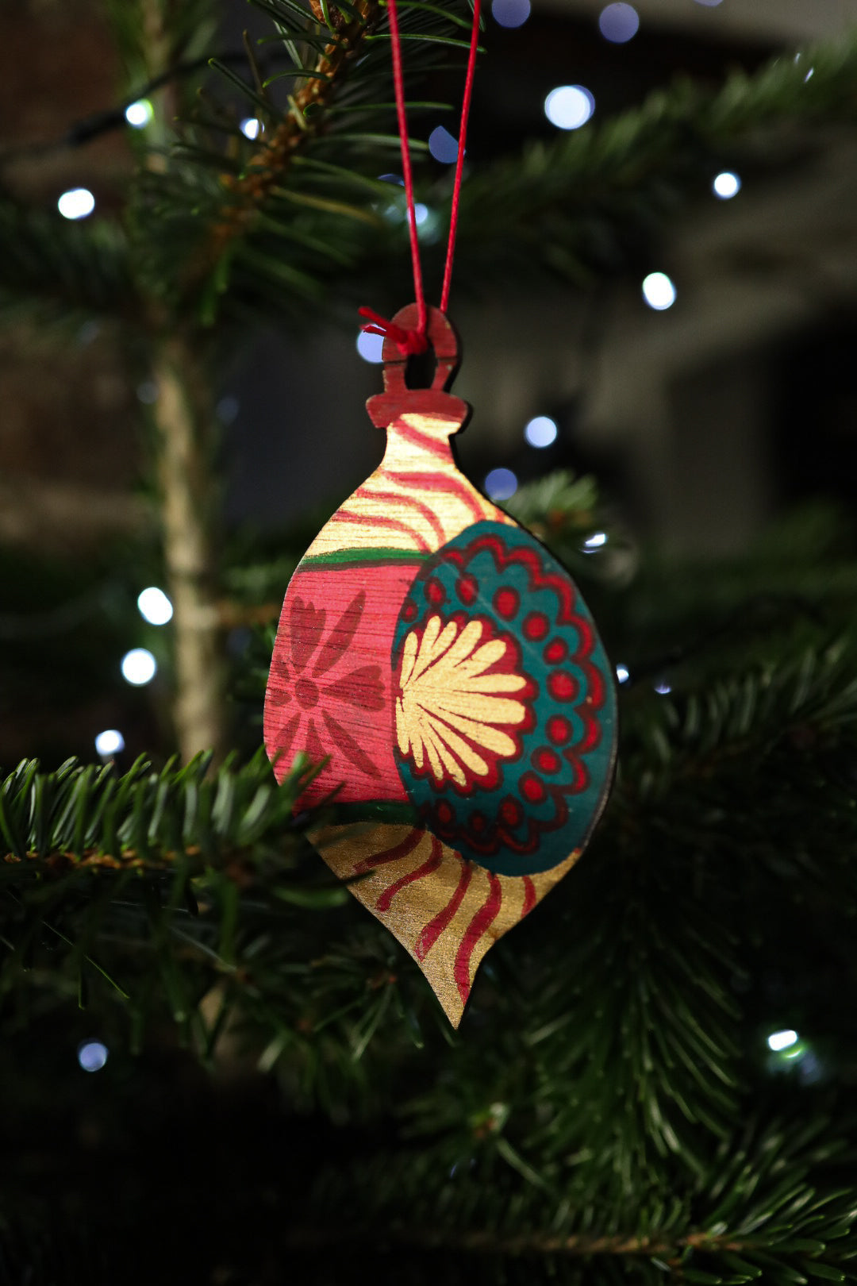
Query: which is deeper pixel (x=41, y=234) or the ornament top cap @ (x=398, y=373)
Result: pixel (x=41, y=234)
Query: Can you tell how far the wooden bauble ornament @ (x=440, y=691) is from the camera in mm?
Result: 186mm
Query: Guess how far pixel (x=810, y=1041) is from the lens. [mm]
Result: 232mm
Query: Say whether pixel (x=435, y=956) is located less than 300mm from the camera that shot this. True or false?
Result: true
Query: I want to know how far pixel (x=770, y=808) is from the camera. [mm]
Result: 214mm
Query: Let me check the distance from pixel (x=41, y=234) to the wooden bauble ornament @ (x=440, y=691). [mm]
Result: 135mm
